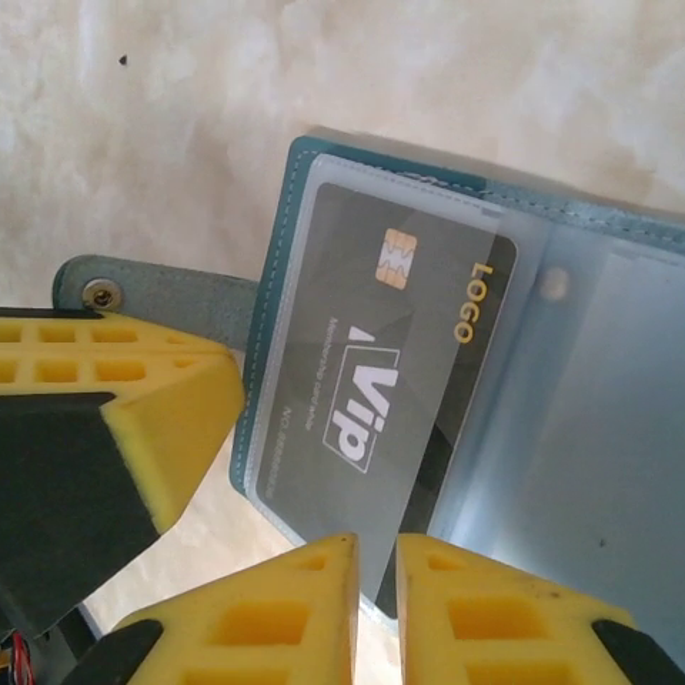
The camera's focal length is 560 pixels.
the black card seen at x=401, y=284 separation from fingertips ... 0.05 m
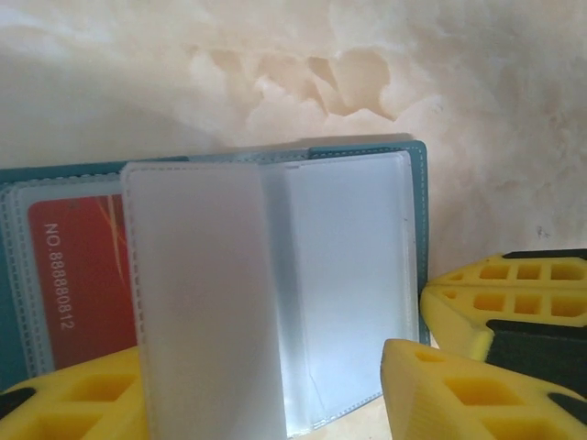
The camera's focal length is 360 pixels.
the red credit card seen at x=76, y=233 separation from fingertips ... 0.06 m
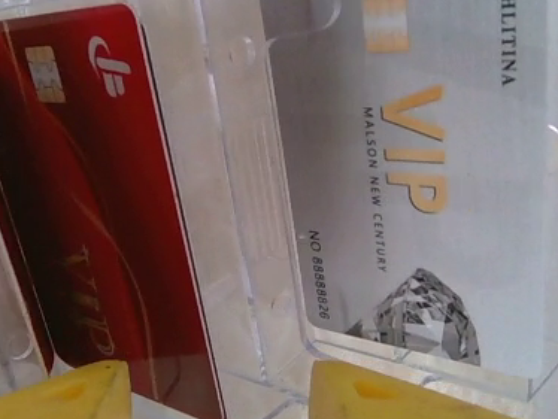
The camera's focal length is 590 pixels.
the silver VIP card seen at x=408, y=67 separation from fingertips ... 0.07 m
